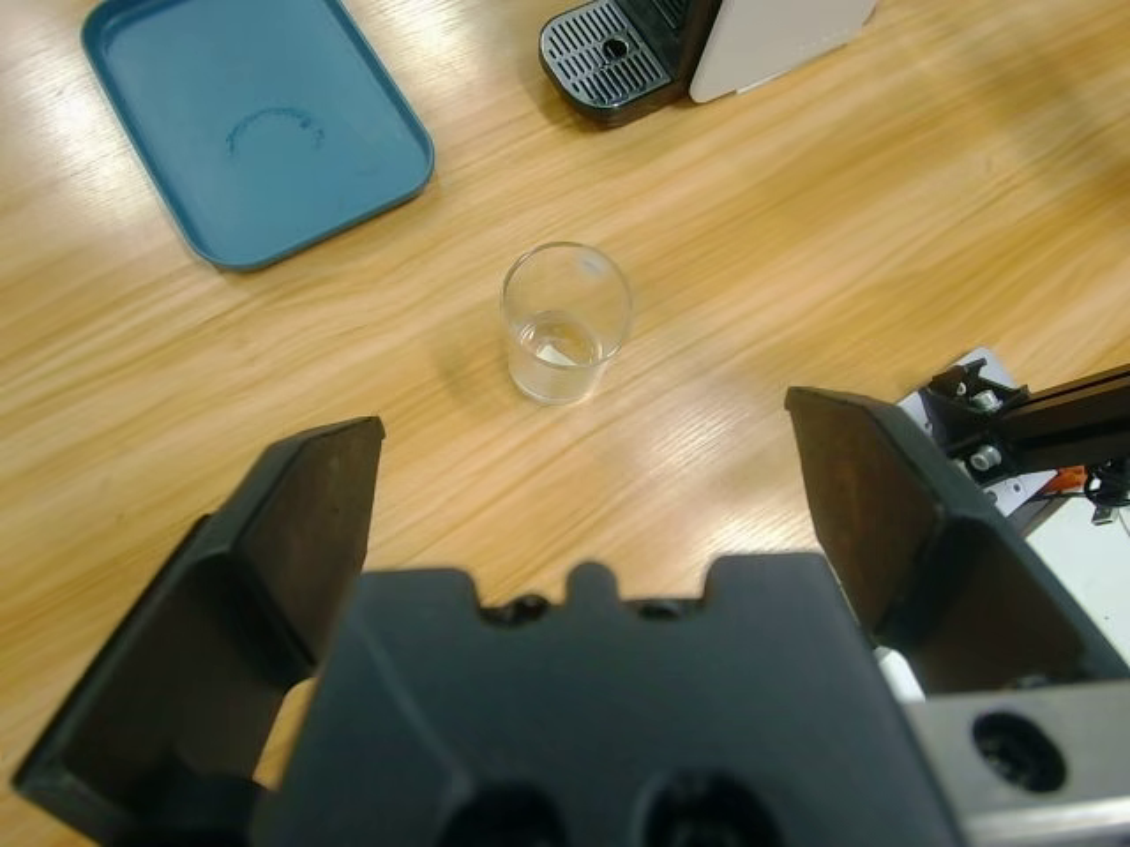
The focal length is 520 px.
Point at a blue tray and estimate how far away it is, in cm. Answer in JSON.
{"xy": [272, 131], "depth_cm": 35.2}
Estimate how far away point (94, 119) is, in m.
0.337
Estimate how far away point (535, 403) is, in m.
0.350
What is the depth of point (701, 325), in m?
0.374
